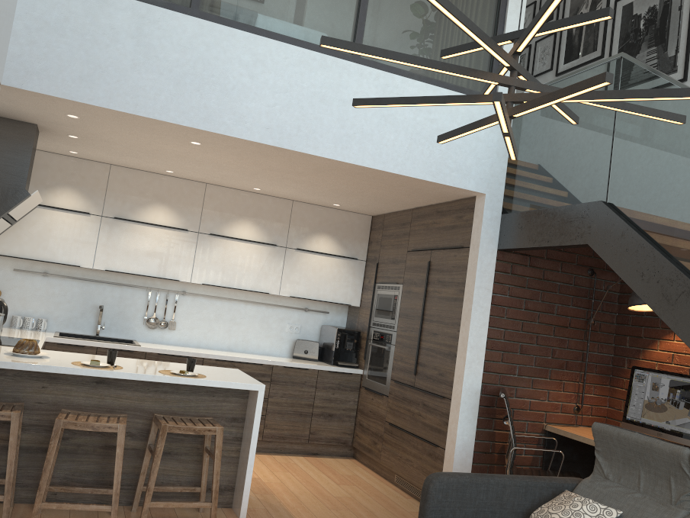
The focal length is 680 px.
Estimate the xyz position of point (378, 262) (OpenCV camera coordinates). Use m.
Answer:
(0.33, 0.04, 6.66)

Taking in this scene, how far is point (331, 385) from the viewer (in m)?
6.49

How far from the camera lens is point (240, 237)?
646 centimetres

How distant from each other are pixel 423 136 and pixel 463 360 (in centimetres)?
166

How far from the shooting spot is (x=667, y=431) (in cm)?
463

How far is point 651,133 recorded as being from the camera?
3.88 metres

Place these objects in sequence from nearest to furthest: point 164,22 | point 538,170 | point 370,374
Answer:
point 164,22 → point 538,170 → point 370,374

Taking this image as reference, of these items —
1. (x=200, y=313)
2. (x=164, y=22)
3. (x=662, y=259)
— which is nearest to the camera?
(x=662, y=259)

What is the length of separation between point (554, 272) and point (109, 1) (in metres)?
3.68

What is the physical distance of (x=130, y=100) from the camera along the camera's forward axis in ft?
13.5

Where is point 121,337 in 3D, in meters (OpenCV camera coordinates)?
(-2.09, 0.73, 6.35)

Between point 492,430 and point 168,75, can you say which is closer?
point 168,75

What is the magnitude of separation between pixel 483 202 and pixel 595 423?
193 cm

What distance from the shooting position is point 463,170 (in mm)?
4975

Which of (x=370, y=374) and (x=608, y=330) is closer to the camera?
(x=608, y=330)

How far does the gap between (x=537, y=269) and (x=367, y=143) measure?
1668mm

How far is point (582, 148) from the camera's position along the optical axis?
4416 millimetres

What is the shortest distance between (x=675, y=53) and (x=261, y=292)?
13.5 ft

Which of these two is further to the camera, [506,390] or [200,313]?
[200,313]

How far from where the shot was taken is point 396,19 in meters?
4.84

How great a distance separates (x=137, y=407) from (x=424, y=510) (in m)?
1.97

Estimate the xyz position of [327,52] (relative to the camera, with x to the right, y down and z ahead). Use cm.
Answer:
(-12, -142, 462)

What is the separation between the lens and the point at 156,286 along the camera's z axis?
21.2 ft
